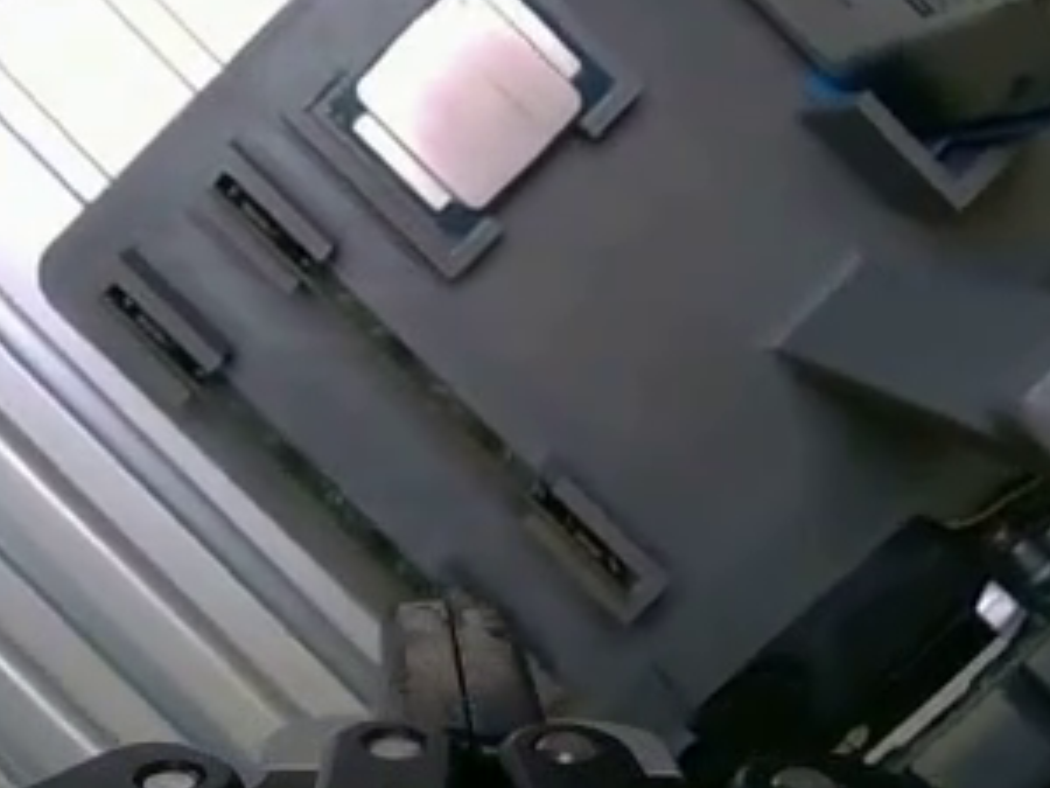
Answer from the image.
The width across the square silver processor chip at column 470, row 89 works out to 49 millimetres.
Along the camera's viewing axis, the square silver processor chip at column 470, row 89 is 322 millimetres out.
